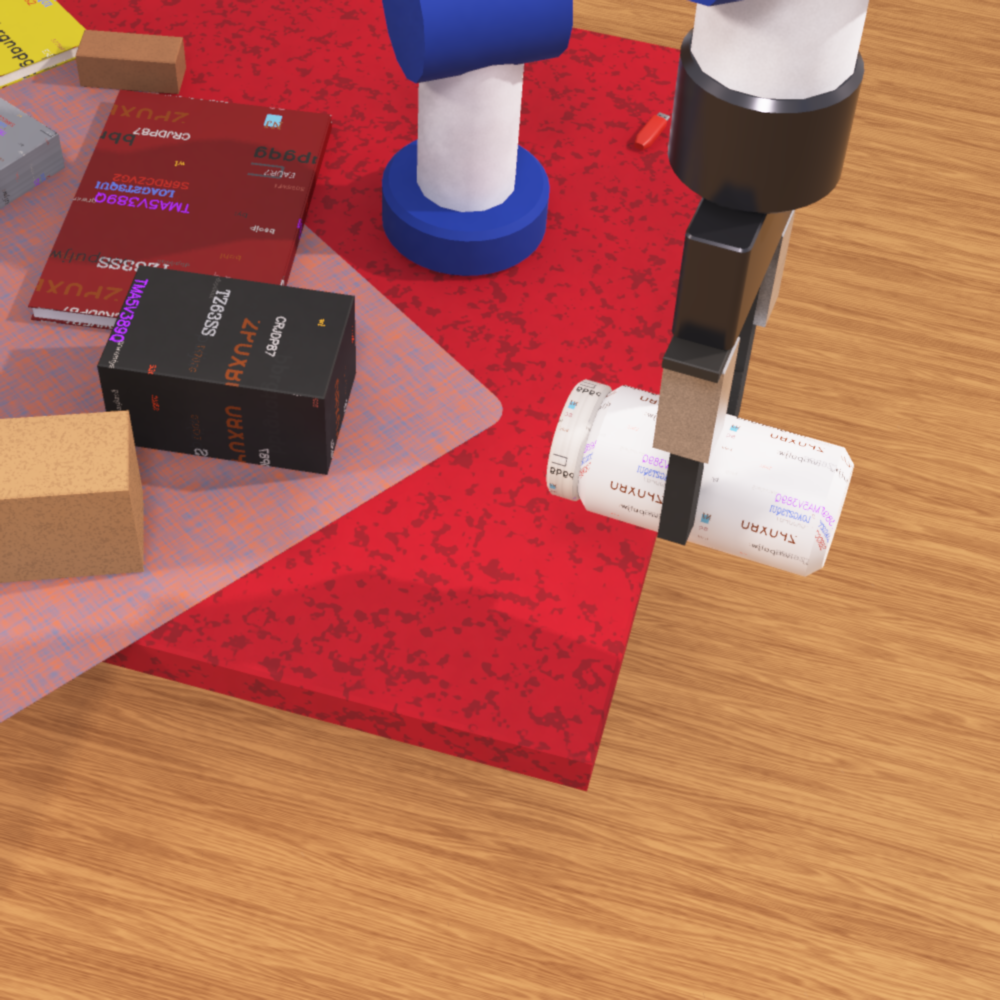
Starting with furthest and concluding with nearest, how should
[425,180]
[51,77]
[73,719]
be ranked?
[73,719], [51,77], [425,180]

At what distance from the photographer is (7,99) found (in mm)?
1073

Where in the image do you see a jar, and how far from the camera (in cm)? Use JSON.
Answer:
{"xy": [741, 488], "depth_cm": 72.8}

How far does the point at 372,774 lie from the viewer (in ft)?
4.889

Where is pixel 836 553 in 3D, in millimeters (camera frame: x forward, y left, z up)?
(1676, -337, -54)

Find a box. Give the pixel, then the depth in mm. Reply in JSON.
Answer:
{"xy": [232, 368], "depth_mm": 852}

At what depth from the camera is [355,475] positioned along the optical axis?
2.925 feet

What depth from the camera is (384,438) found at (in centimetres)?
90.9

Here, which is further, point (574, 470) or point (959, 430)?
point (959, 430)

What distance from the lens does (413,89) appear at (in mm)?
1103

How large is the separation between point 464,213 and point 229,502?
230 millimetres

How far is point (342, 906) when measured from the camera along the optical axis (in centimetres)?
140.9

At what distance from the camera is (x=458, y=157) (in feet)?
3.106

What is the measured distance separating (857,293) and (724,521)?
1248mm

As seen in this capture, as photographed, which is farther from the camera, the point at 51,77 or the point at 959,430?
the point at 959,430

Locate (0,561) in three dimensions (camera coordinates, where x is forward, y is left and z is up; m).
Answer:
(0.821, 0.245, -0.030)

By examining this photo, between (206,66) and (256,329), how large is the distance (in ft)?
1.035

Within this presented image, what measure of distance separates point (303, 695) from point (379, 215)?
1.121ft

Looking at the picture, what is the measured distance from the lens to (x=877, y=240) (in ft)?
6.485
